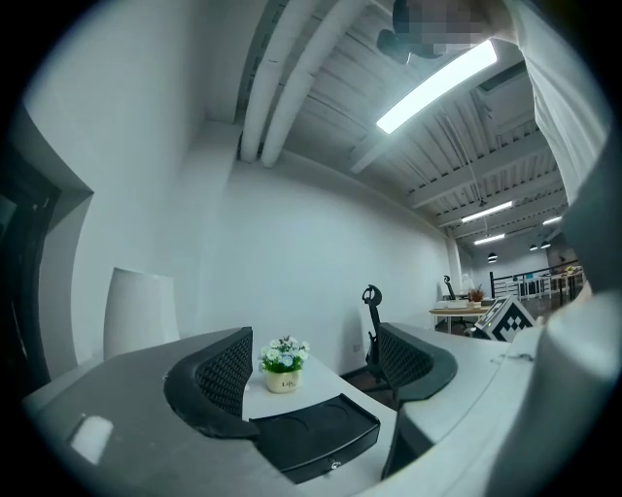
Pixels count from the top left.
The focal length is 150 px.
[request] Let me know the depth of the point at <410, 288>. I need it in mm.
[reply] 2119 mm
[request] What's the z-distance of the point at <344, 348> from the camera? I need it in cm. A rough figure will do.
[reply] 138 cm
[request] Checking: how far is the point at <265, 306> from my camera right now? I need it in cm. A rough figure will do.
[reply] 115 cm
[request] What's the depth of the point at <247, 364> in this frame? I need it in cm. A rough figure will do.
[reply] 7 cm
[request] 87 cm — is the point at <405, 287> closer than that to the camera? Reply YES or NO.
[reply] NO
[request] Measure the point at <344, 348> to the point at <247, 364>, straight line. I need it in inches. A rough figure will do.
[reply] 66 in
